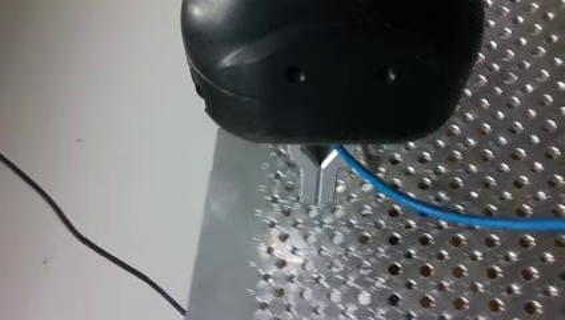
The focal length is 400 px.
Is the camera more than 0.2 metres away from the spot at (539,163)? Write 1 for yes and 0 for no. 1
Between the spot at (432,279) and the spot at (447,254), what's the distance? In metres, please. approx. 0.020 metres
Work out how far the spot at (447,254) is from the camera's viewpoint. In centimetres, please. approx. 26.8 centimetres
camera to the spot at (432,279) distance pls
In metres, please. approx. 0.265 metres
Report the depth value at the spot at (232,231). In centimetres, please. approx. 31.8 centimetres
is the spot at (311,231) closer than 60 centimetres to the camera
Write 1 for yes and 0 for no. 1
